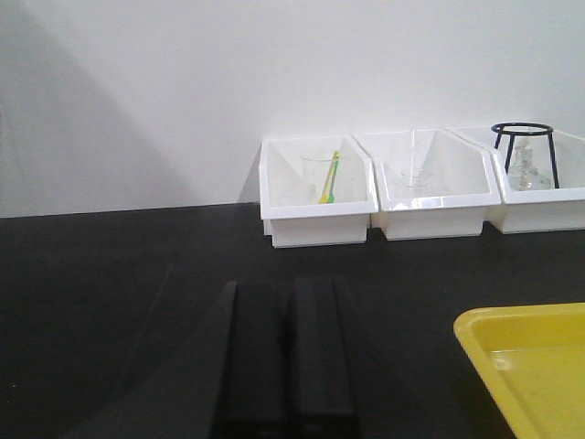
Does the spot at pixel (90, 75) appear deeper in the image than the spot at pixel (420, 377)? yep
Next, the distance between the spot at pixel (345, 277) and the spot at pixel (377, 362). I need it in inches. 18.3 inches
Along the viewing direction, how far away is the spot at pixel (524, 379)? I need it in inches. 14.4 inches
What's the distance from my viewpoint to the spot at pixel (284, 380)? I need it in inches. 3.2 inches
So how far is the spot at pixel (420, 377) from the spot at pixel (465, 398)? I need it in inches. 1.5 inches
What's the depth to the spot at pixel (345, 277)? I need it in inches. 21.2 inches
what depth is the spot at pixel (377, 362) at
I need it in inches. 3.2 inches
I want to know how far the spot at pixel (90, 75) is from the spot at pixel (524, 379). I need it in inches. 28.4 inches
